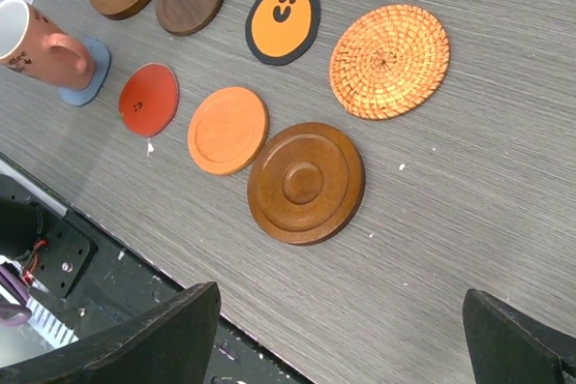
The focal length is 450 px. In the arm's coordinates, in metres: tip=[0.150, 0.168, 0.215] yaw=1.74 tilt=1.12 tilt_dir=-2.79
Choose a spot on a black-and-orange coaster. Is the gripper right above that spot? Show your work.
Black-and-orange coaster: at (271, 27)
Going straight down, the gripper lands at: (441, 322)
Gap right in the image ≈ -0.153 m
Gap up in the image ≈ 0.290 m
Image right, in the arm's axes = (cos(yaw), sin(yaw)) = (cos(1.74), sin(1.74)) = (-0.168, 0.986)
Image up, in the arm's axes = (-sin(yaw), cos(yaw)) = (-0.986, -0.168)
Move = gap right * image right + gap up * image up = -0.153 * (-0.168, 0.986) + 0.290 * (-0.986, -0.168) = (-0.260, -0.200) m
New position = tip + move = (0.150, 0.168) + (-0.260, -0.200) = (-0.110, -0.032) m
Distance to move = sqrt((-0.260)^2 + (-0.200)^2) = 0.328 m
Lined up (within 0.02 m)? 0.328 >= 0.02, so no
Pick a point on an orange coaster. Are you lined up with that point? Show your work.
Orange coaster: at (229, 121)
Going straight down, the gripper lands at: (441, 322)
Gap right in the image ≈ -0.195 m
Gap up in the image ≈ 0.196 m
Image right, in the arm's axes = (cos(yaw), sin(yaw)) = (cos(1.74), sin(1.74)) = (-0.168, 0.986)
Image up, in the arm's axes = (-sin(yaw), cos(yaw)) = (-0.986, -0.168)
Move = gap right * image right + gap up * image up = -0.195 * (-0.168, 0.986) + 0.196 * (-0.986, -0.168) = (-0.160, -0.225) m
New position = tip + move = (0.150, 0.168) + (-0.160, -0.225) = (-0.010, -0.057) m
Distance to move = sqrt((-0.160)^2 + (-0.225)^2) = 0.276 m
Lined up (within 0.02 m)? 0.276 >= 0.02, so no
